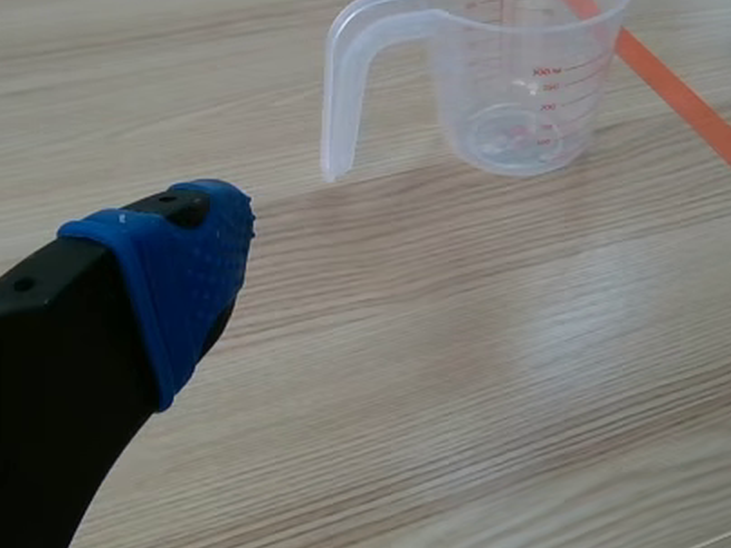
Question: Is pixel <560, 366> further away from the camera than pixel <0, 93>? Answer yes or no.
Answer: no

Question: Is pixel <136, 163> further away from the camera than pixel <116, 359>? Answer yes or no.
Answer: yes

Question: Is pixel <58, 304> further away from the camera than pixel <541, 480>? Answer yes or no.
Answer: no

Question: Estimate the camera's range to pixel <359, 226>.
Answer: 12.7 inches

